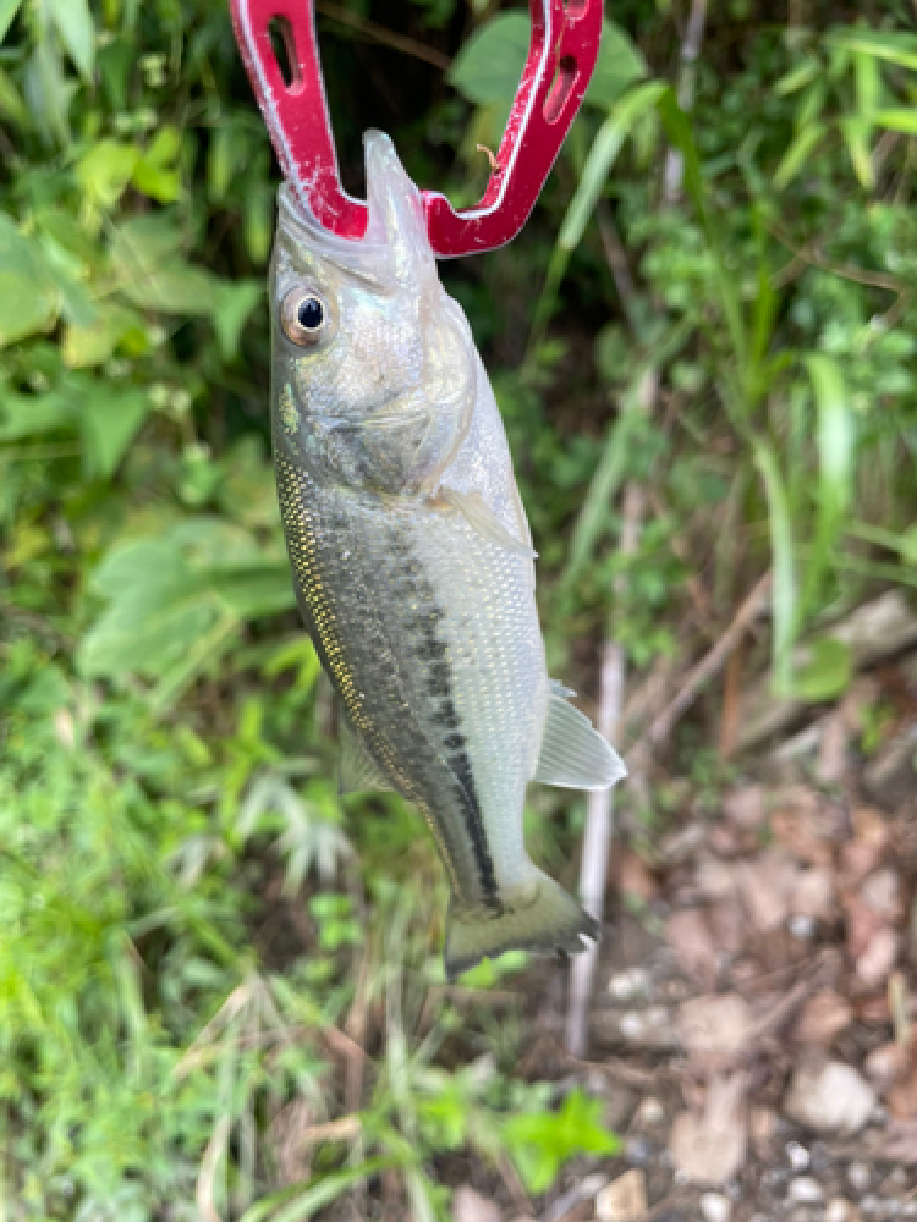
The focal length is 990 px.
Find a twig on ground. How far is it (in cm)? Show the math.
Pixel: (605, 797)
Edges: (575, 1052), (654, 372)
Span in pixels = √((654 − 575)² + (1052 − 372)²) = 685 px
True span ≈ 29.1 cm
Distance = focal length × true span ÷ span in pixels = 990 × 29.1 ÷ 685 = 42.1 cm
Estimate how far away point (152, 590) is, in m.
0.37
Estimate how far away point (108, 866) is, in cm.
41.8
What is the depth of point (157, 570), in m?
0.36
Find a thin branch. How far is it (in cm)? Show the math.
Pixel: (703, 673)
Edges: (634, 761), (769, 573)
Span in pixels = √((769 − 634)² + (761 − 573)²) = 231 px
True span ≈ 10.0 cm
Distance = focal length × true span ÷ span in pixels = 990 × 10.0 ÷ 231 = 42.9 cm
